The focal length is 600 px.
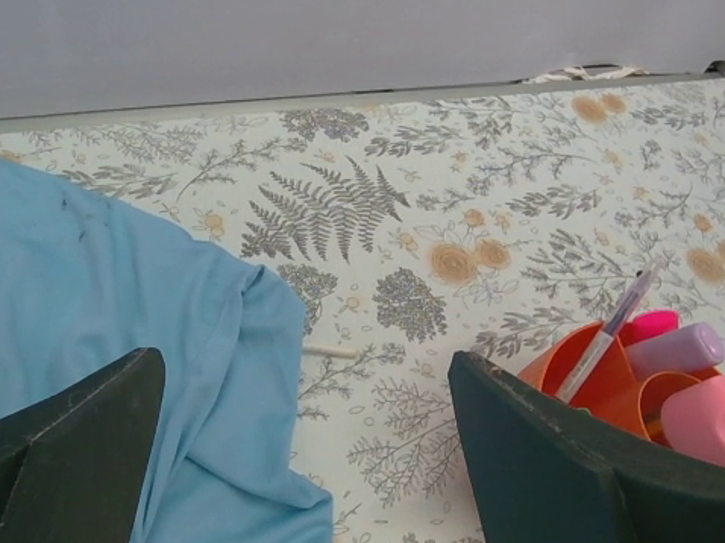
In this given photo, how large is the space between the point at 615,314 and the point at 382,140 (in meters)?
0.26

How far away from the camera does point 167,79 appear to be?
0.50 m

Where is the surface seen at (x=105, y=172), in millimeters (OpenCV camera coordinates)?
(-197, -76, 441)

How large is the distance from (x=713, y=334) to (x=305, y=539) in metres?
0.25

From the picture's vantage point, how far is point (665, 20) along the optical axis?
2.319ft

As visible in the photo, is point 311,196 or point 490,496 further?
point 311,196

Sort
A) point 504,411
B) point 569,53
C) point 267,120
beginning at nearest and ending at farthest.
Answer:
point 504,411, point 267,120, point 569,53

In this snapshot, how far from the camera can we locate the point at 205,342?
0.37 m

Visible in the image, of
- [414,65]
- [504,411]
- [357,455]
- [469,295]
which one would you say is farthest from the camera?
[414,65]

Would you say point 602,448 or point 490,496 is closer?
point 602,448

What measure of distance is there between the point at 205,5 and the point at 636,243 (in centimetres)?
42.9

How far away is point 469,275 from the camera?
0.49m

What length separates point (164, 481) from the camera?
32.2 centimetres

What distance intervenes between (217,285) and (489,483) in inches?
11.68

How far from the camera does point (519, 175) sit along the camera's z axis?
22.59 inches

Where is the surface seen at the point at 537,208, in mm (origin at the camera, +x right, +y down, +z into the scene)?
(157, -56, 556)

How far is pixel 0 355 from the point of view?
12.22 inches

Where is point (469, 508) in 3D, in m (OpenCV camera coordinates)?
(0.069, 0.154, 0.385)

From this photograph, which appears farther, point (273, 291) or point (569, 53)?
point (569, 53)

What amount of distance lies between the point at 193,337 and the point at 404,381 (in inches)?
5.92

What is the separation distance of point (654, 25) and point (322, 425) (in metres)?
0.61

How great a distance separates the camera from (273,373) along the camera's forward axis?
0.38 meters

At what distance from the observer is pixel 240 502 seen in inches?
13.29
